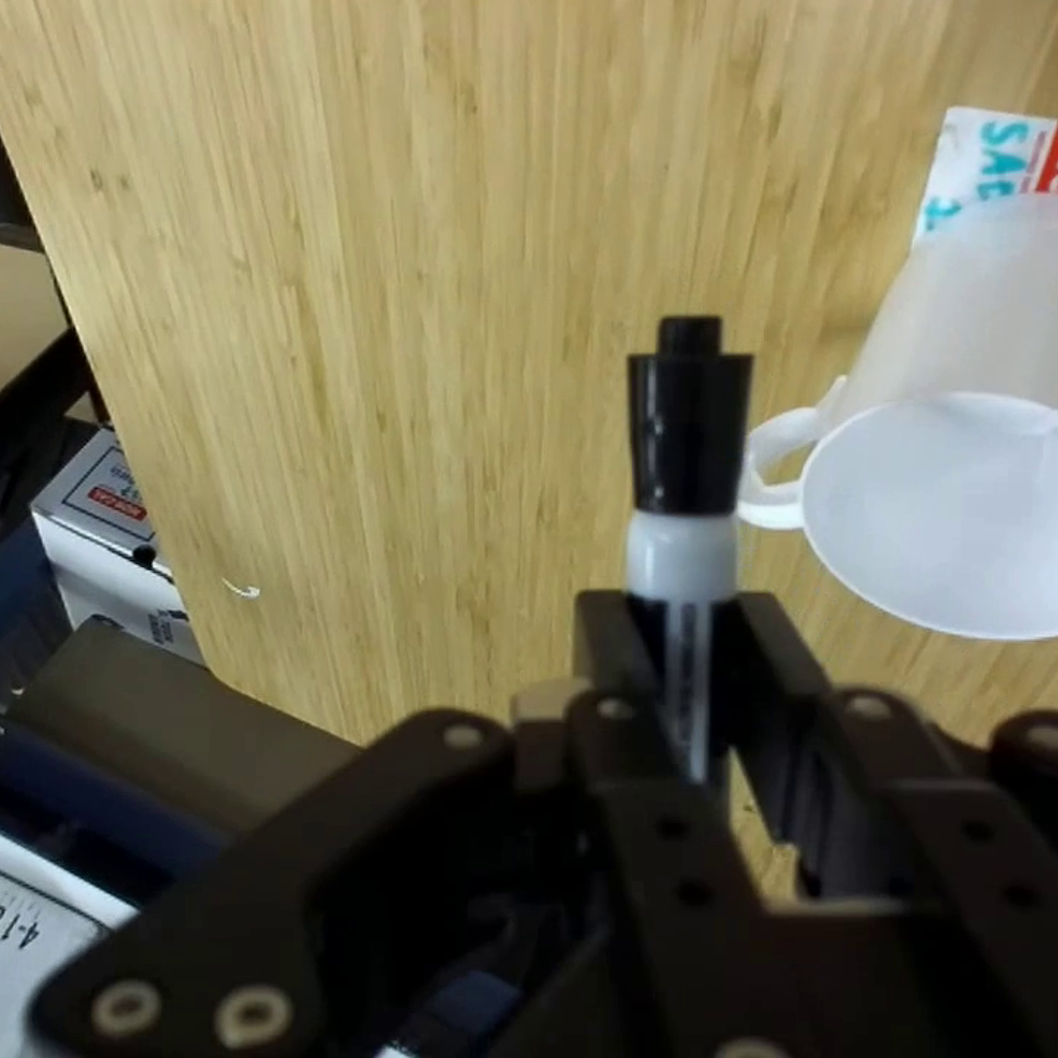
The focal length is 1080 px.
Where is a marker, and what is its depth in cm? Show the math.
Position in the image: (689, 379)
Edges: (626, 551), (735, 553)
Apparent size = sqrt((735 - 626)**2 + (553 - 551)**2) = 109 px
Real size ~ 1.6 cm
Distance from the camera = focal length * real size / apparent size = 1080 * 1.6 / 109 = 15.9 cm
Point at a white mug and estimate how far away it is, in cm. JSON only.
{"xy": [977, 497], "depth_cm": 25.4}
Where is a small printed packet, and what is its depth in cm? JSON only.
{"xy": [1002, 152], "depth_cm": 24.9}
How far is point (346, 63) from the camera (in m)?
0.310
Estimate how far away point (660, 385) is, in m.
0.151
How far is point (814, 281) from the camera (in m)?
0.295
